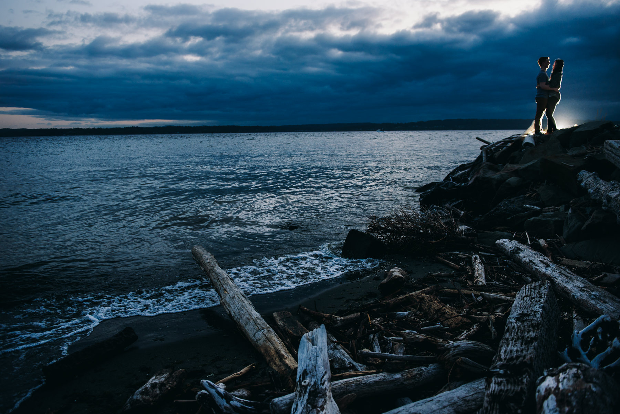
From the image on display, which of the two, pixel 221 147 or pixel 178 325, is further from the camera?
pixel 221 147

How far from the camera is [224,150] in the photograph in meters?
59.1

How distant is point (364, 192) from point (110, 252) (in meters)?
12.6

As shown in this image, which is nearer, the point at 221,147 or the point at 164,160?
the point at 164,160

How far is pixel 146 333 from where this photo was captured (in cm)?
483

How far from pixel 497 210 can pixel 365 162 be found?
2566 centimetres

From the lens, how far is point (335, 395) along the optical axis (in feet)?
8.77

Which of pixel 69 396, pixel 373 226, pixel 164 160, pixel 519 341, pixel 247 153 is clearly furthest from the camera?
pixel 247 153

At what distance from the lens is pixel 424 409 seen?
2363 millimetres

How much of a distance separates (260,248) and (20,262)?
19.3 ft

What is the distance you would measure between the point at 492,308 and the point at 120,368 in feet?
16.0

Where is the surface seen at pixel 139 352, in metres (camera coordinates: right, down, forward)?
(-2.37, 2.02, 4.32)

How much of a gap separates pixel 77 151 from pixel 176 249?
63684mm

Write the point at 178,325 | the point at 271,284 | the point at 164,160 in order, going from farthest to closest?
the point at 164,160, the point at 271,284, the point at 178,325

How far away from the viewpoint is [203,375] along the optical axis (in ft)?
12.3

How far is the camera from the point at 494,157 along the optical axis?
1387 cm

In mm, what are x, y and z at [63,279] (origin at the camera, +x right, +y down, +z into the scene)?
(-5469, 1603, 6906)

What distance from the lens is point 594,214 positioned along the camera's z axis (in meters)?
6.02

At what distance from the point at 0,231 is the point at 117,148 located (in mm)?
65578

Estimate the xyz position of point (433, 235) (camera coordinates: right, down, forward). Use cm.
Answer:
(308, 72, 777)

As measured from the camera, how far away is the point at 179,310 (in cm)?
559

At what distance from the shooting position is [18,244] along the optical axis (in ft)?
30.1

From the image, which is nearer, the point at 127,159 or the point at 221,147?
the point at 127,159
